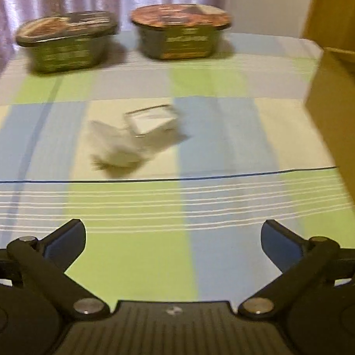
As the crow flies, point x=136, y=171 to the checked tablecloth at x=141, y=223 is 80 millimeters.
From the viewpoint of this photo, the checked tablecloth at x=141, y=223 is 333 millimeters away.
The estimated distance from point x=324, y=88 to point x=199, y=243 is 323 millimeters.
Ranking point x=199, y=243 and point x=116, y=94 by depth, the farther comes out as point x=116, y=94.
